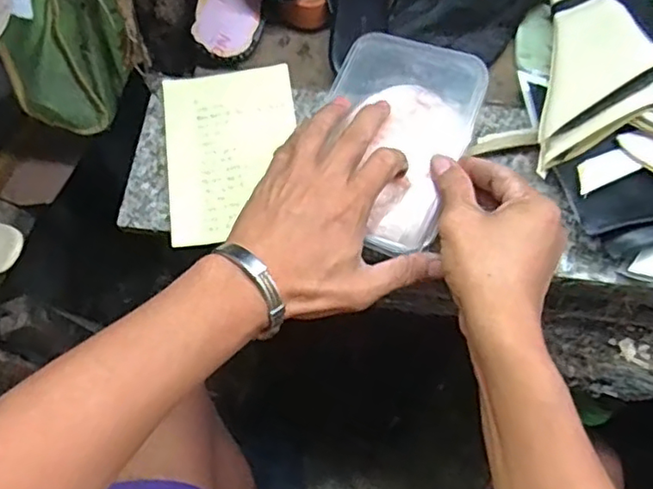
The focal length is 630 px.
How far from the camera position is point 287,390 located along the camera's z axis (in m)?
1.063

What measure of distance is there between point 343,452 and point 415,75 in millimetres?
724

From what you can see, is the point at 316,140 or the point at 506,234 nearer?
the point at 506,234

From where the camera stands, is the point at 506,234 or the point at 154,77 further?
the point at 154,77

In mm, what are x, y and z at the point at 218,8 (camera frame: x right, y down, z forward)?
(-101, -220, 587)

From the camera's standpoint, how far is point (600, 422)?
31.04 inches

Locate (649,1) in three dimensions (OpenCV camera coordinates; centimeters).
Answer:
(26.1, -19.6, 50.9)

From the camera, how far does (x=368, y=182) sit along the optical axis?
1.430ft

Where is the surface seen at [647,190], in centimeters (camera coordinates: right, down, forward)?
(23.8, -4.0, 46.8)

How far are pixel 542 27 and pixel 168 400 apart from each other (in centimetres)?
46.5

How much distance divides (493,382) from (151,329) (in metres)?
0.207

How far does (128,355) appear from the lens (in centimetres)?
36.1

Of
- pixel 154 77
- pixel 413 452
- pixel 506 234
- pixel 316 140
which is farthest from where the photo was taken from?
pixel 413 452

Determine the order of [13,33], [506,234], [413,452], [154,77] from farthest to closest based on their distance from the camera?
[413,452]
[154,77]
[13,33]
[506,234]

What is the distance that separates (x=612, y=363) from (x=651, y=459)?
26.6 centimetres

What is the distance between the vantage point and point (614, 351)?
0.549 m

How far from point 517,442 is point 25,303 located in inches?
22.44

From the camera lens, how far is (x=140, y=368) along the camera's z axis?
1.176 ft

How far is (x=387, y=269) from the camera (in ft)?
1.455

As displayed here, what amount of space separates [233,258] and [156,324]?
0.220ft

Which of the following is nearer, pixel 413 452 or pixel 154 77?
pixel 154 77

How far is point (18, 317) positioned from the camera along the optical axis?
2.259 feet

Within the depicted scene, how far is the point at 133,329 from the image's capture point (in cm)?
37.4
